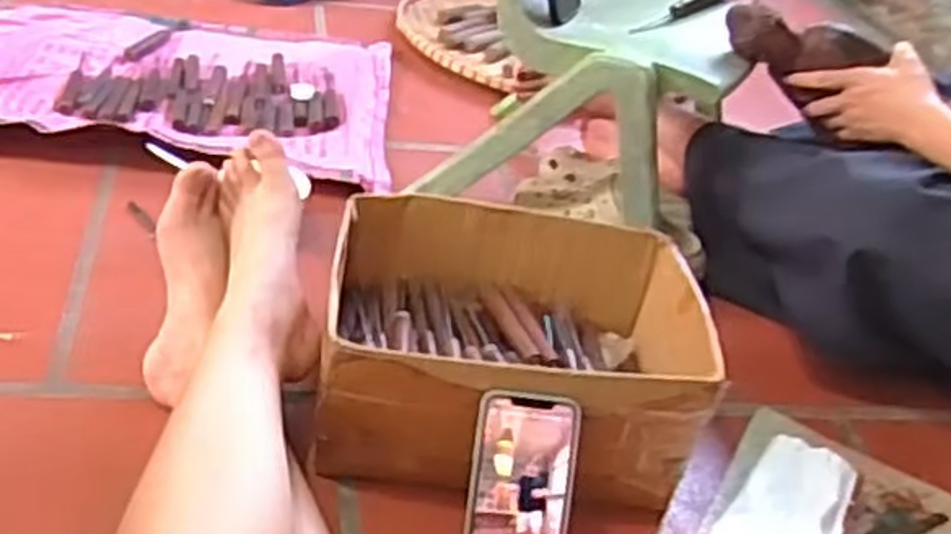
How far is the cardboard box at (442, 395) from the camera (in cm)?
92.3
